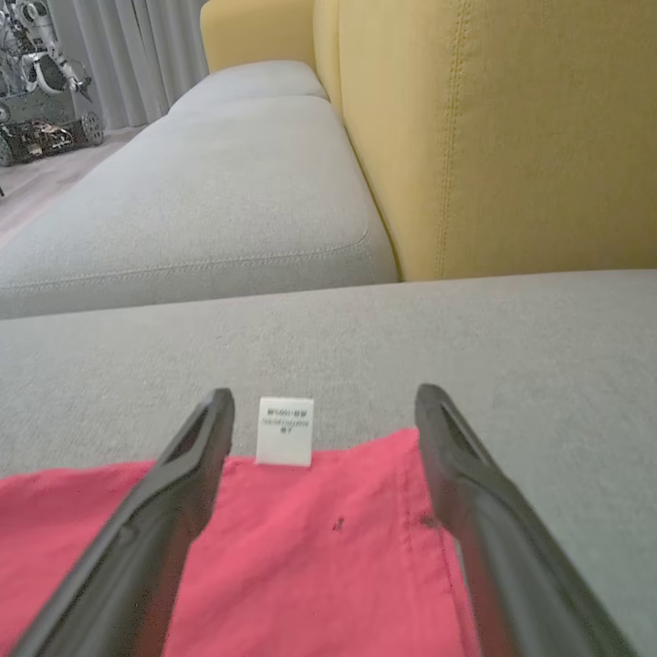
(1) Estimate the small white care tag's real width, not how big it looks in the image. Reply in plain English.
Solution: About 2.6 centimetres across.
